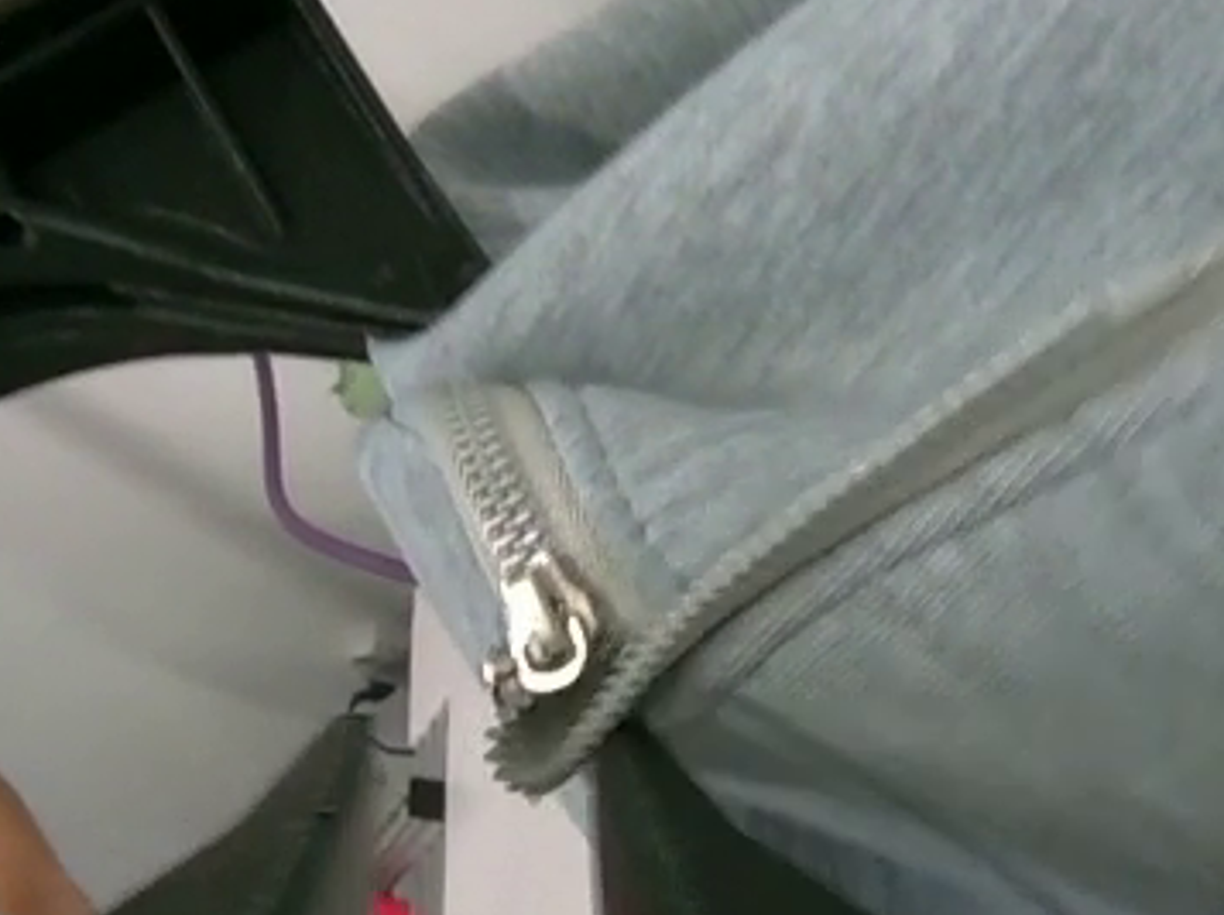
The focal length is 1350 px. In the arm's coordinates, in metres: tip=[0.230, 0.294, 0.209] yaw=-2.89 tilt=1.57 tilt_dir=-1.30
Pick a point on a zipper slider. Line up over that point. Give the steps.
Zipper slider: pixel (546, 611)
Where the gripper would land: (512, 752)
Gap right in the picture ~ 0.013 m
Gap up in the picture ~ 0.010 m
Picture right, in the arm's axes = (cos(yaw), sin(yaw)) = (cos(-2.89), sin(-2.89)) = (-0.969, -0.249)
Picture up, in the arm's axes = (-sin(yaw), cos(yaw)) = (0.249, -0.969)
Move = gap right * picture right + gap up * picture up = 0.013 * (-0.969, -0.249) + 0.010 * (0.249, -0.969) = (-0.010, -0.013) m
Goal = tip + move = (0.230, 0.294) + (-0.010, -0.013) = (0.220, 0.281) m
Distance to move = sqrt((-0.010)**2 + (-0.013)**2) = 0.016 m
Lined up already (within 0.02 m)? 0.016 < 0.02, so yes
